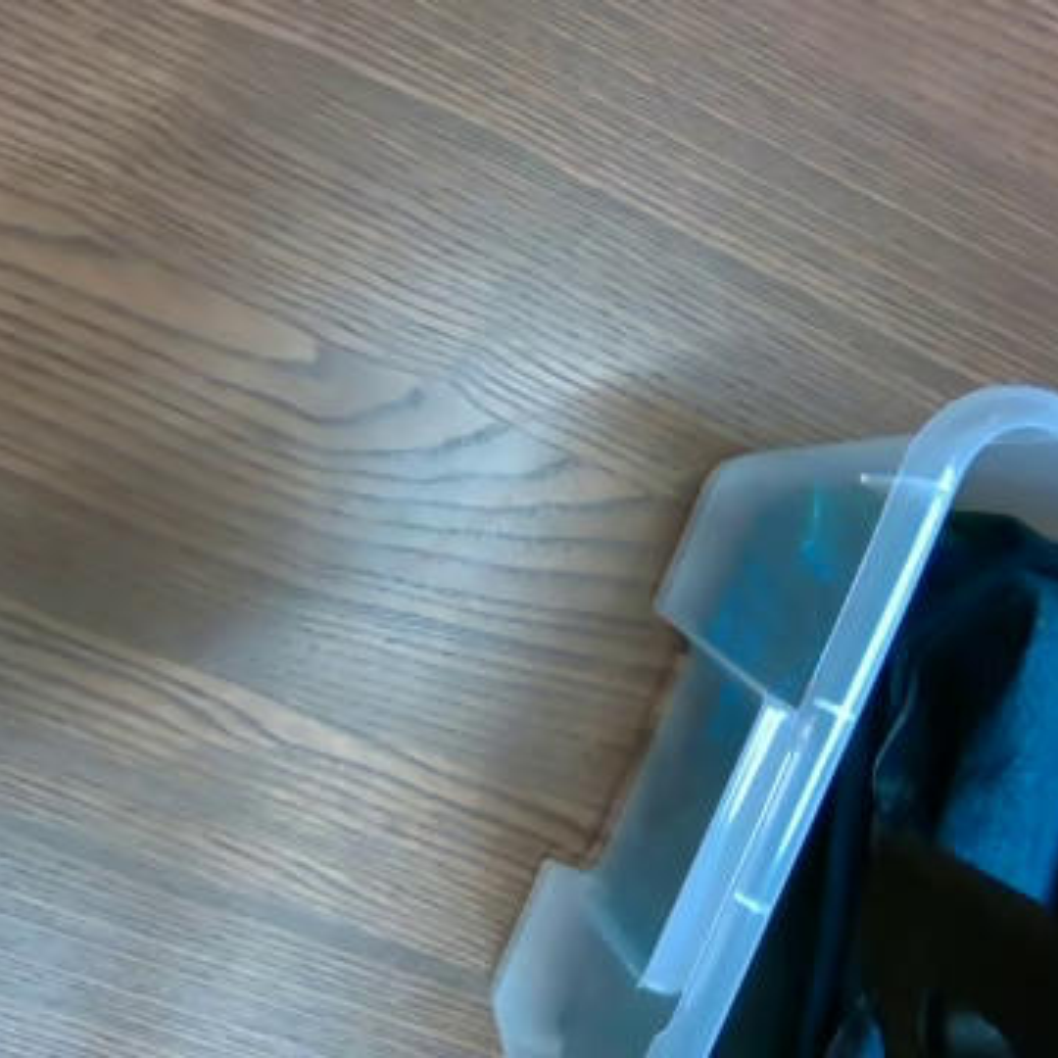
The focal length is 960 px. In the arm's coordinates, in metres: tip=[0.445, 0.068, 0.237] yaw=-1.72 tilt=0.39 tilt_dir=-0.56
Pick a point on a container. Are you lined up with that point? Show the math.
Container: pixel (603, 959)
Going straight down, the gripper lands at: (278, 561)
Offset right in the image ≈ 0.105 m
Offset up in the image ≈ -0.128 m
Image right, in the arm's axes = (cos(yaw), sin(yaw)) = (cos(-1.72), sin(-1.72)) = (-0.149, -0.989)
Image up, in the arm's axes = (-sin(yaw), cos(yaw)) = (0.989, -0.149)
Move = offset right * image right + offset up * image up = 0.105 * (-0.149, -0.989) + (-0.128) * (0.989, -0.149) = (-0.142, -0.085) m
Target = tip + move = (0.445, 0.068) + (-0.142, -0.085) = (0.303, -0.017) m
Distance to move = sqrt((-0.142)^2 + (-0.085)^2) = 0.165 m
Lined up (within 0.02 m)? 0.165 >= 0.02, so no
